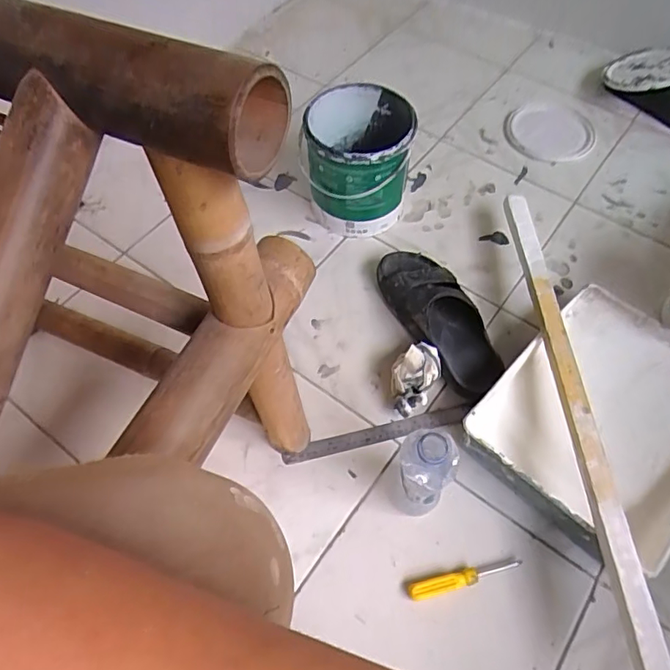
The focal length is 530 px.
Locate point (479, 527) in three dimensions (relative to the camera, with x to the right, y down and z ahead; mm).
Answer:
(194, 258, 711)

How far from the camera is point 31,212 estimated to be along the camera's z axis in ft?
1.053

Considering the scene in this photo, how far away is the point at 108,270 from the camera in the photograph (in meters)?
0.582

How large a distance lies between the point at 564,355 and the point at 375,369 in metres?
0.275

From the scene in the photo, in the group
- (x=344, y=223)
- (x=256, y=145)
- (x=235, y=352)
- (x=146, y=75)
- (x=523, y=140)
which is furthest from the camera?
(x=523, y=140)

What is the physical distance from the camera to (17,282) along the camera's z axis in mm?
329

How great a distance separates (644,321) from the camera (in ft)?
2.698

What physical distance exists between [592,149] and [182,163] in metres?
0.966

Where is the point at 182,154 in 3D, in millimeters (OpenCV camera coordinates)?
(-89, -106, 311)

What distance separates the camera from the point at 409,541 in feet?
2.326

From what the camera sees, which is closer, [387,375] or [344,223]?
[387,375]

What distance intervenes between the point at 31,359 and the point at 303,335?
43.4 cm

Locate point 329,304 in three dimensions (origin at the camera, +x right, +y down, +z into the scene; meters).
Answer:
(-0.009, -0.052, 0.900)

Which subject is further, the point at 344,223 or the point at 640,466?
the point at 344,223

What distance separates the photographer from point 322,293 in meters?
0.906

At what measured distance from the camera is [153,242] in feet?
3.209

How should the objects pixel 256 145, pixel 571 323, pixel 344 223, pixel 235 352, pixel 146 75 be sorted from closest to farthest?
pixel 146 75 → pixel 256 145 → pixel 235 352 → pixel 571 323 → pixel 344 223

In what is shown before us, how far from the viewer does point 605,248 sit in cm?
92.7

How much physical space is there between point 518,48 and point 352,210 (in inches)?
24.01

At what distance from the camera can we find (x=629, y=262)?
909 millimetres

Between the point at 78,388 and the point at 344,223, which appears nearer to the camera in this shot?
the point at 78,388

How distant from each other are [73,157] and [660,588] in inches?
31.96

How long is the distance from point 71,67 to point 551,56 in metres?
1.207
